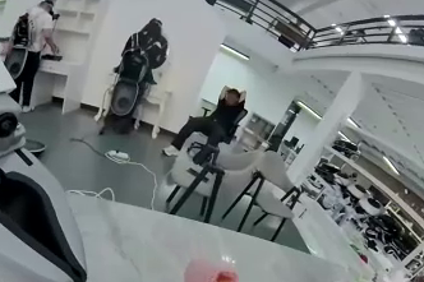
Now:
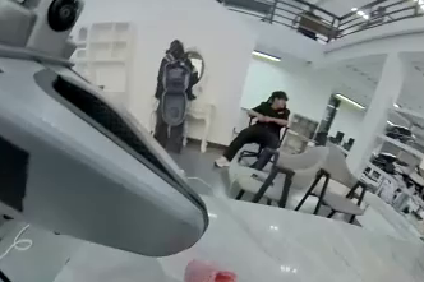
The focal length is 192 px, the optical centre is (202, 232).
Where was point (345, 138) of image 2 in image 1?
[299, 143]
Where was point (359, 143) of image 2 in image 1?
[306, 151]
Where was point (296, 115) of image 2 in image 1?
[255, 115]
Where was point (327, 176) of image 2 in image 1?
[262, 179]
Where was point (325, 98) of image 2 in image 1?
[286, 103]
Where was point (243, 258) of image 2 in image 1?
[96, 260]
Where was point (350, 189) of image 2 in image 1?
[286, 193]
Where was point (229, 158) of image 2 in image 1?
[178, 147]
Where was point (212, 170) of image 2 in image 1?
[160, 158]
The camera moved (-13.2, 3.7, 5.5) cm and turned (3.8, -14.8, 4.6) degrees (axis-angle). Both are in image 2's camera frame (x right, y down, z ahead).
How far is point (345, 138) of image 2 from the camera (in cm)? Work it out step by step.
Same point in image 1: (299, 143)
Lens distortion: too large to triangulate
Depth by eye: about 376.3 cm
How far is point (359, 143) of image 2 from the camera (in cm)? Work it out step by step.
Same point in image 1: (306, 151)
Lens distortion: too large to triangulate
Depth by eye: about 213.7 cm
